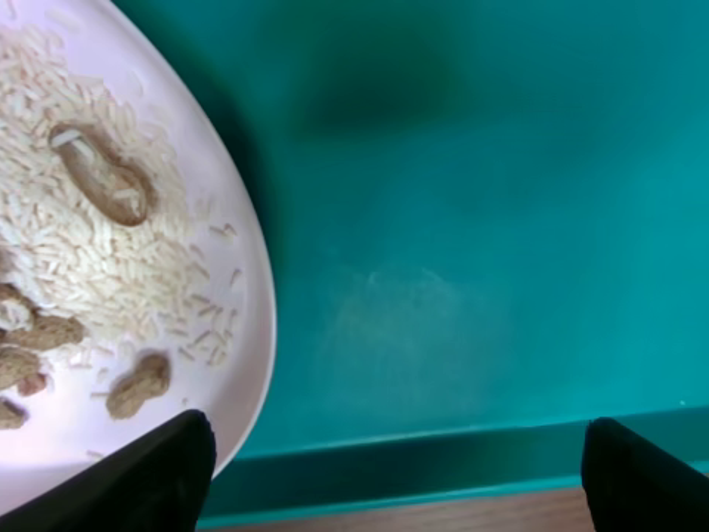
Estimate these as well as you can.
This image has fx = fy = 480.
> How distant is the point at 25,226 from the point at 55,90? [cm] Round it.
The distance is about 4 cm.
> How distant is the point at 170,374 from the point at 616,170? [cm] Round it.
The distance is about 15 cm.
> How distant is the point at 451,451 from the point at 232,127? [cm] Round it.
The distance is about 13 cm.
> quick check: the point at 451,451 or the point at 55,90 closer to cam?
It's the point at 55,90.
